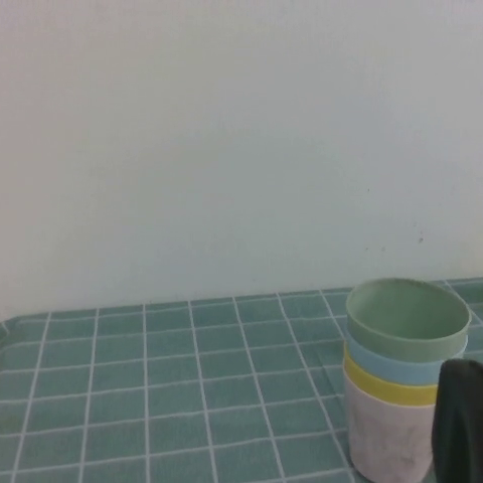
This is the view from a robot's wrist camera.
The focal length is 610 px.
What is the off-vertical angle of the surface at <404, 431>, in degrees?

10 deg

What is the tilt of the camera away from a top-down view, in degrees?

65 deg

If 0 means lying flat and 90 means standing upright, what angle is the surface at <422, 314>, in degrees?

67 deg

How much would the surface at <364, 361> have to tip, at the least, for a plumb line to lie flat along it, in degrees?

2 deg

